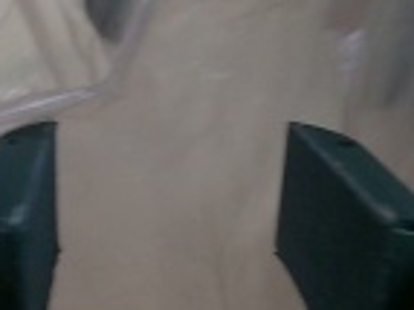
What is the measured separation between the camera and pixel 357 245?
88 mm

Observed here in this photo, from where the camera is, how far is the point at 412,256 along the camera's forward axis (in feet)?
0.26

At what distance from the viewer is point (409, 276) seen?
0.08 metres

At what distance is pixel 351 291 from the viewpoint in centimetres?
8.8

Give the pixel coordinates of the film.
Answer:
(183,262)

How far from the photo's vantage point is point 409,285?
0.08 m
